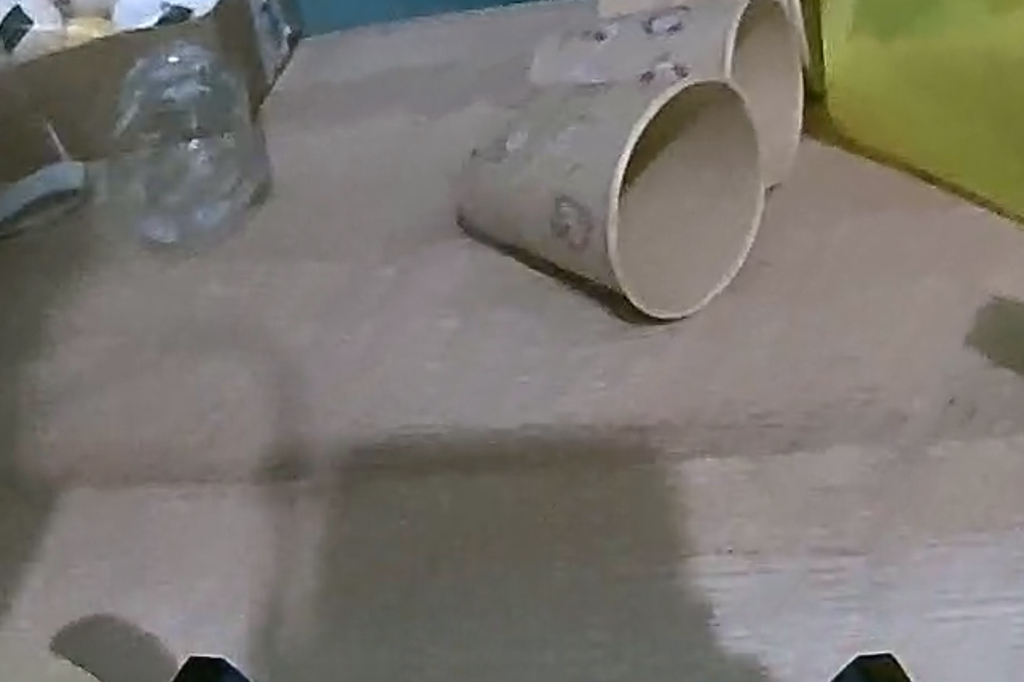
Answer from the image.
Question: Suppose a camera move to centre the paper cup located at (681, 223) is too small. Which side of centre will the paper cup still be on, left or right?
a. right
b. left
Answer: a

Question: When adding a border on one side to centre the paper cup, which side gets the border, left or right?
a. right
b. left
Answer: a

